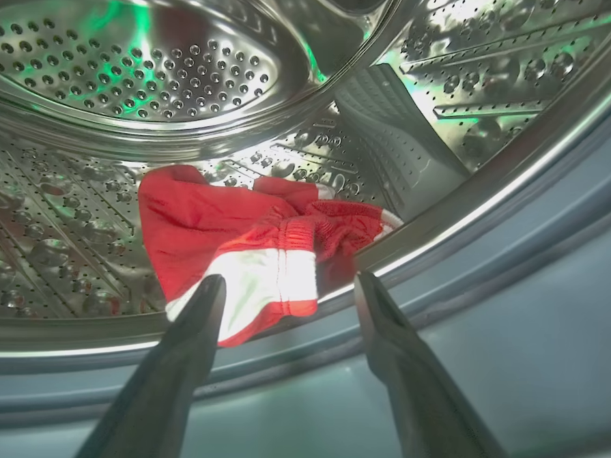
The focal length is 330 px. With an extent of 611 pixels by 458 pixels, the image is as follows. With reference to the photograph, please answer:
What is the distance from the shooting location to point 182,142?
0.388 m

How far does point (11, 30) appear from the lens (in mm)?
268

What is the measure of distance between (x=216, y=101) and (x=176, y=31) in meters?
0.079

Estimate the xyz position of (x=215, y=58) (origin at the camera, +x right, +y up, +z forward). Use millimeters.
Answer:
(-90, 173, 341)

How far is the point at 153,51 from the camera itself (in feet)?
1.049

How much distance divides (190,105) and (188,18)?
3.44 inches

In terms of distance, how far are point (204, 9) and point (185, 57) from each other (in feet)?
0.161

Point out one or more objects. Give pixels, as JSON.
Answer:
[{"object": "clothes", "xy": [207, 222]}, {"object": "rubber ring", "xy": [535, 297]}]

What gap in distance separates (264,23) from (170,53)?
96 mm

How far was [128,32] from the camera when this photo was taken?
0.982 feet

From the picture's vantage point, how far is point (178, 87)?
1.158 feet

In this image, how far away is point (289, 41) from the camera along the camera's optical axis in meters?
0.344

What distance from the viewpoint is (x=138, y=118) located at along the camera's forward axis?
0.362m

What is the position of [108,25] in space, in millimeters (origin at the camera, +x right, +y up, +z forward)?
(-173, 180, 290)

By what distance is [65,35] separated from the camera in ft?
0.934
